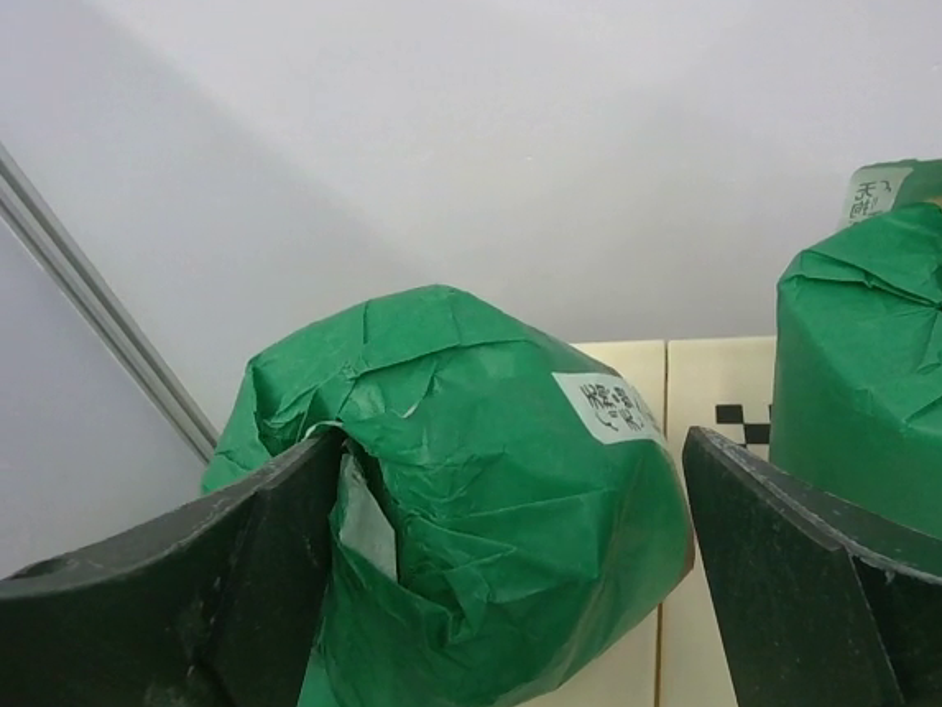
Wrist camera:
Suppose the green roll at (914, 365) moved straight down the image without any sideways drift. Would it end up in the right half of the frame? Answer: yes
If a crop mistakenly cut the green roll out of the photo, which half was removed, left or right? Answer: right
